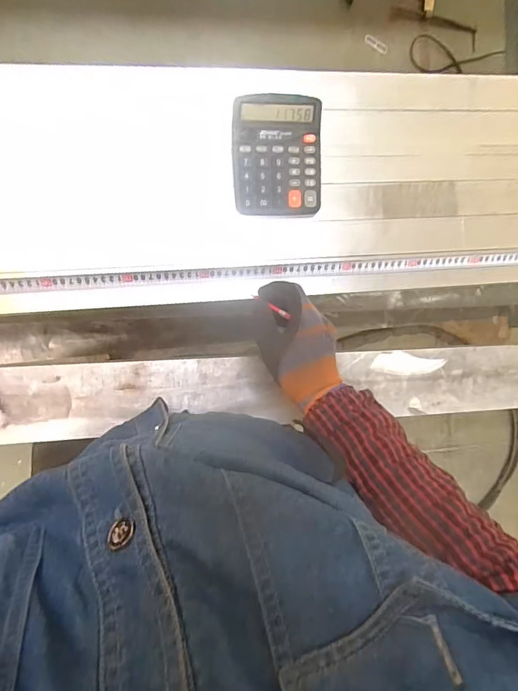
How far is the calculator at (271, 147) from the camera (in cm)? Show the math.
Opposite edges: (275, 93), (275, 216)
Real span ≈ 16.2 cm
Span in the image = 216 − 93 = 123 px
Focal length ≈ 430 px
Depth = focal length × real span / span in the image = 430 × 16.2 / 123 = 56.6 cm
